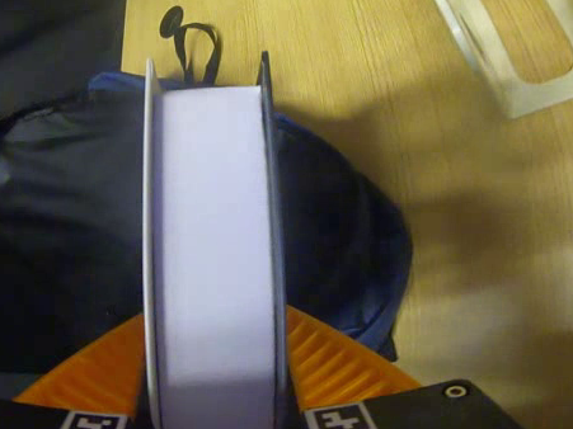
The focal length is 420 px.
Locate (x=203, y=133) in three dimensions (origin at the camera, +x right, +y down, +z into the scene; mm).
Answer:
(-25, -28, 122)

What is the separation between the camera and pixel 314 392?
0.317 ft

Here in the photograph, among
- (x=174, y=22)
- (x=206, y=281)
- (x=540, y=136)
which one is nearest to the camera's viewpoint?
(x=206, y=281)

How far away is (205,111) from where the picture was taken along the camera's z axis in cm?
12.4

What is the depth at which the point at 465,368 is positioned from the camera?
11.54 inches

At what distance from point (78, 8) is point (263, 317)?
60.5cm

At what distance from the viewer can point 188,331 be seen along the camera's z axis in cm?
11.1

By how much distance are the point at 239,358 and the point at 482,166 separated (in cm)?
26.4

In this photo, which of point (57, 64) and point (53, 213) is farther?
point (57, 64)

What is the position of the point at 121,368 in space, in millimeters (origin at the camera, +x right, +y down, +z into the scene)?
(-43, 53, 103)

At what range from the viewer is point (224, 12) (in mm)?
444

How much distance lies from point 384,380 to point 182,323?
2.33 inches

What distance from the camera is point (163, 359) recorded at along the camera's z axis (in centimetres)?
10.7

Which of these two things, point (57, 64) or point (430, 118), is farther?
point (57, 64)

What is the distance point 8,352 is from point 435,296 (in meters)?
0.32

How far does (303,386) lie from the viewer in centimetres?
10.0

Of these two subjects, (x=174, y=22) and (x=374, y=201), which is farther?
(x=174, y=22)

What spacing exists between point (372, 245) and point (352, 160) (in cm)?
8.9

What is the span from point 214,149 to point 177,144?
12 millimetres

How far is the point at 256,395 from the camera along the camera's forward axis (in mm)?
108

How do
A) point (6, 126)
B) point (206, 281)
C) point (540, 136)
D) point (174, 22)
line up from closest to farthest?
point (206, 281) < point (6, 126) < point (540, 136) < point (174, 22)

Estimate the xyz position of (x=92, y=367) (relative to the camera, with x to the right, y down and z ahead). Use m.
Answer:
(-0.052, 0.053, 0.101)

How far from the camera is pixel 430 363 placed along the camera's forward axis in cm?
31.1
